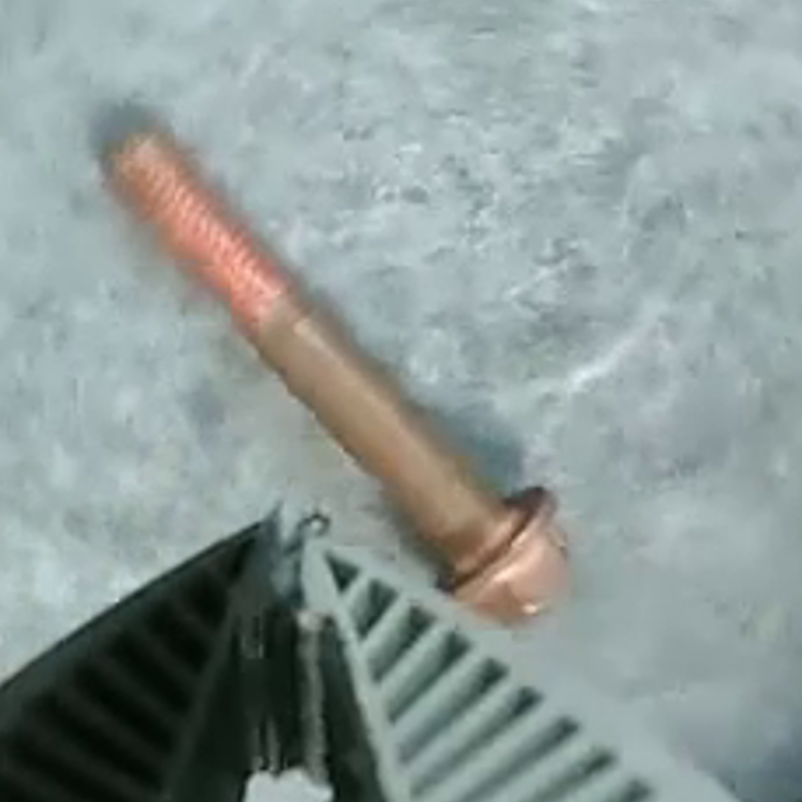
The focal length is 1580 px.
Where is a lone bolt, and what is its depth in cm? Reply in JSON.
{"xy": [330, 383], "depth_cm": 19.7}
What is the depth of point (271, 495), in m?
0.201
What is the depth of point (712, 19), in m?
0.200
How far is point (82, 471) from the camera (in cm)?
19.9
